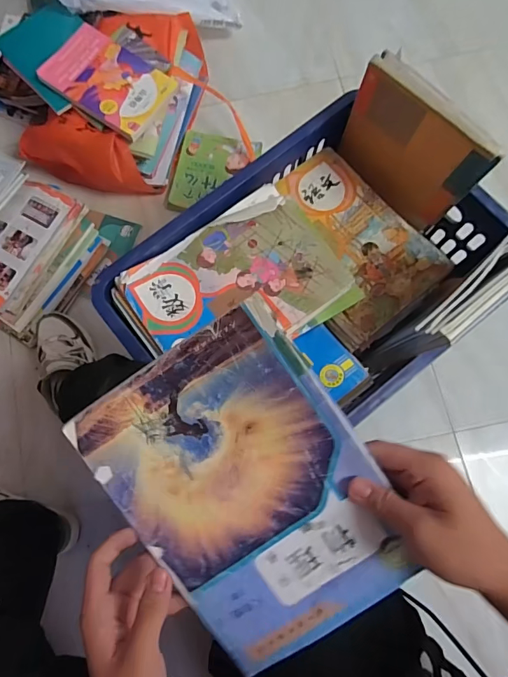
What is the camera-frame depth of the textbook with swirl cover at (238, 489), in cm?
32.6
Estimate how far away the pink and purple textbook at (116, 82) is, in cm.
80.2
